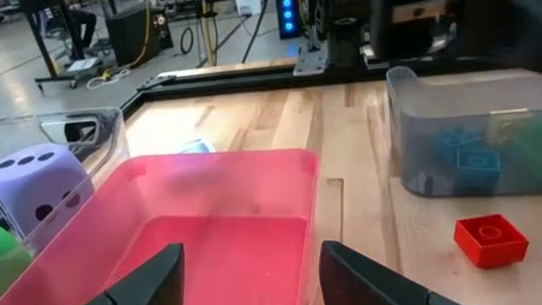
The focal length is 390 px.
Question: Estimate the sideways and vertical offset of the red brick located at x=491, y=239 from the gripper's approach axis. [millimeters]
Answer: Right 177 millimeters; down 68 millimeters.

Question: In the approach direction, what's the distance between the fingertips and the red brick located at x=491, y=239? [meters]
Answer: 0.143 meters.

